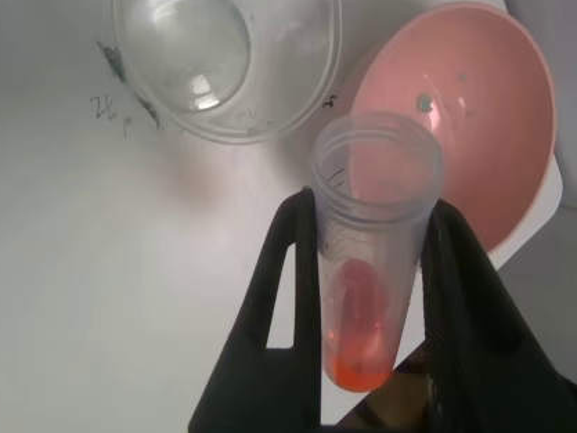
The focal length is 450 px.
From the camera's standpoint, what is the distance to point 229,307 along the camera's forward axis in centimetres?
29.8

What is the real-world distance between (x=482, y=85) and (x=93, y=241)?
25.7cm

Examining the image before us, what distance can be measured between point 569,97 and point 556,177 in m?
0.085

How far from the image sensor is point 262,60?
0.265m

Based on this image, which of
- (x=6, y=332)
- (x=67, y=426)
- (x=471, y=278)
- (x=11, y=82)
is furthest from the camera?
(x=67, y=426)

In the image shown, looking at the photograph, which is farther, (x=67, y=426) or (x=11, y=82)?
(x=67, y=426)

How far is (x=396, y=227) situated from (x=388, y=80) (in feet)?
0.656

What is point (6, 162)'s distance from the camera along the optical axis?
0.772ft

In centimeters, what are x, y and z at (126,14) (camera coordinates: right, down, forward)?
(-8.1, -10.2, 23.7)

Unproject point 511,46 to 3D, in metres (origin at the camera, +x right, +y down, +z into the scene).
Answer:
(0.130, -0.099, 0.251)

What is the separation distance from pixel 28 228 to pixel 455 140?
0.267 m

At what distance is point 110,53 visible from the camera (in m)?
0.239

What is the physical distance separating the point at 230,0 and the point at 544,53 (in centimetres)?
23.3

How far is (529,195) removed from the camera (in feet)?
0.906

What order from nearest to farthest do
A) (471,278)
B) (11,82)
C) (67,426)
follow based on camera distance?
1. (471,278)
2. (11,82)
3. (67,426)

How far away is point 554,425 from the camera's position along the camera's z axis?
63 millimetres

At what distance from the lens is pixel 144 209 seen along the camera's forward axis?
0.264 metres

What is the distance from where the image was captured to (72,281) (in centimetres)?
26.0

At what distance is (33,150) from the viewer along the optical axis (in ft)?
0.780

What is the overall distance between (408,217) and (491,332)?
35 mm

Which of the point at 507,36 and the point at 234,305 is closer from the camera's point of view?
the point at 507,36

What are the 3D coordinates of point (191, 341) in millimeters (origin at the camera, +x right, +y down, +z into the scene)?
(-62, 81, 295)
